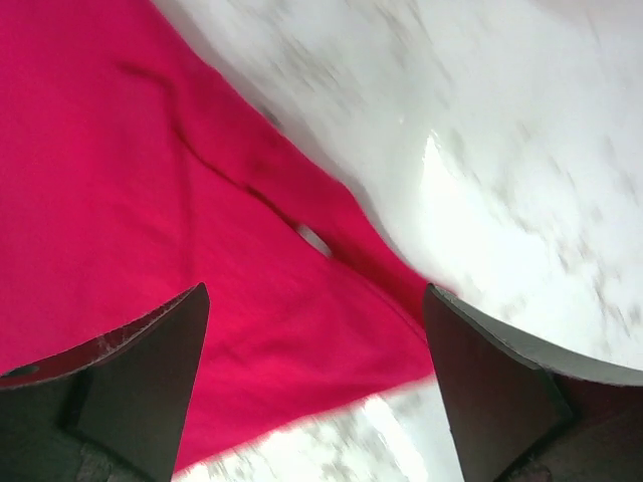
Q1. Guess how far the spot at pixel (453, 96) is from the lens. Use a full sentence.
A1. Measured from the camera, the spot at pixel (453, 96) is 182 millimeters away.

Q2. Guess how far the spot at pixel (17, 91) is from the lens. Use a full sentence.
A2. Measured from the camera, the spot at pixel (17, 91) is 194 millimeters away.

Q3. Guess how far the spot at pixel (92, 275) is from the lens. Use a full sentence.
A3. Measured from the camera, the spot at pixel (92, 275) is 232 millimeters away.

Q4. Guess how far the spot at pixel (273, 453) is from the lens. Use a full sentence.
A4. Measured from the camera, the spot at pixel (273, 453) is 290 millimeters away.

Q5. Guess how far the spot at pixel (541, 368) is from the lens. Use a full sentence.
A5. Measured from the camera, the spot at pixel (541, 368) is 74 millimeters away.

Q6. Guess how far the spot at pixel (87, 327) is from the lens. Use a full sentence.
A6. Measured from the camera, the spot at pixel (87, 327) is 250 millimeters away.

